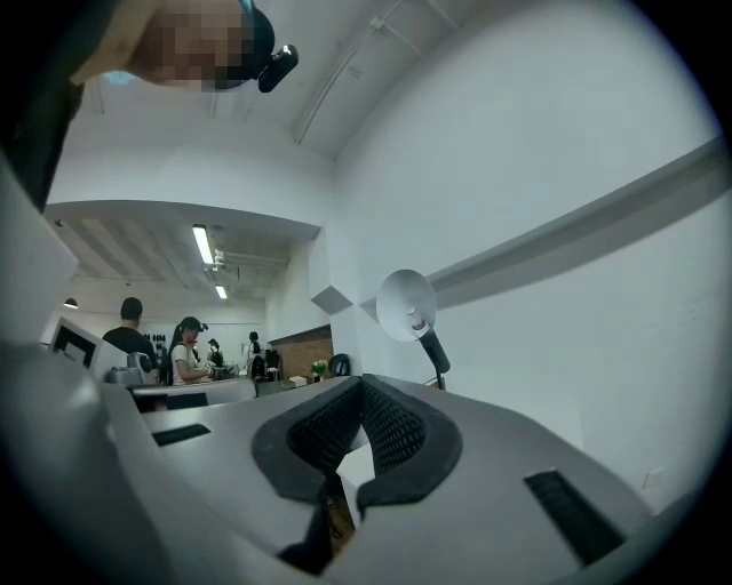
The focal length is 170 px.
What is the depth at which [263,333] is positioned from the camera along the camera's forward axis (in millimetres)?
5435

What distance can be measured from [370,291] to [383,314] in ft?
2.191

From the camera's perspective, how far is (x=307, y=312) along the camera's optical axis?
2.131 meters

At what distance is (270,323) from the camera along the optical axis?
4.545m

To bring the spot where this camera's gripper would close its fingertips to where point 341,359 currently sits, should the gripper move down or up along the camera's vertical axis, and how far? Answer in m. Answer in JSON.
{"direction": "down", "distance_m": 0.407}

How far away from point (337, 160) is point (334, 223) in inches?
35.73

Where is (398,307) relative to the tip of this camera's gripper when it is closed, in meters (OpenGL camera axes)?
(0.087, 0.011, -0.295)

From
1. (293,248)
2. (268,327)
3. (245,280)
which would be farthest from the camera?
(268,327)

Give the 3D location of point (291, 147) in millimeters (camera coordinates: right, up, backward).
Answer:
(-722, 1397, -1334)

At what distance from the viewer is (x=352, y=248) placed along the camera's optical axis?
123.8 centimetres

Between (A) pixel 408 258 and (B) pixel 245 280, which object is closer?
(A) pixel 408 258

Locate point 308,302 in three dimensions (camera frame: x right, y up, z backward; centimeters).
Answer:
(-71.3, -15.5, -211.4)

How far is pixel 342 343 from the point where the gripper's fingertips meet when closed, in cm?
119.7

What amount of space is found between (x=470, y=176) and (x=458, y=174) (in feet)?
0.208

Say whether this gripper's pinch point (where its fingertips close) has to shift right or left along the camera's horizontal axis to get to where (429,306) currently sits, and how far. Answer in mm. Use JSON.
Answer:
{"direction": "right", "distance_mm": 152}

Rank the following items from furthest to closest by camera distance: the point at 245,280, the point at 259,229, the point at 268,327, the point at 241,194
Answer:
the point at 268,327
the point at 245,280
the point at 259,229
the point at 241,194

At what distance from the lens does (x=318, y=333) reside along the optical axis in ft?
6.924

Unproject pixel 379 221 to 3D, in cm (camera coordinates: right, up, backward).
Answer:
(8.9, 42.8, -102.3)

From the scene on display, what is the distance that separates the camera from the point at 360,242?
1.164 m

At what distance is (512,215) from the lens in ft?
1.514

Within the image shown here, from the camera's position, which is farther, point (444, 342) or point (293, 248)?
point (293, 248)

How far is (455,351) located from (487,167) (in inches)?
32.61

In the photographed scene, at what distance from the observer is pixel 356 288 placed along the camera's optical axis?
1.177 meters

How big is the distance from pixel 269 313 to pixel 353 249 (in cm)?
456.6

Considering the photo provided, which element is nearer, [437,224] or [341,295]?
[437,224]

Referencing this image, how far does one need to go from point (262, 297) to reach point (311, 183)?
17.837ft

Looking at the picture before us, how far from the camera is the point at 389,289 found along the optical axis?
1.319ft
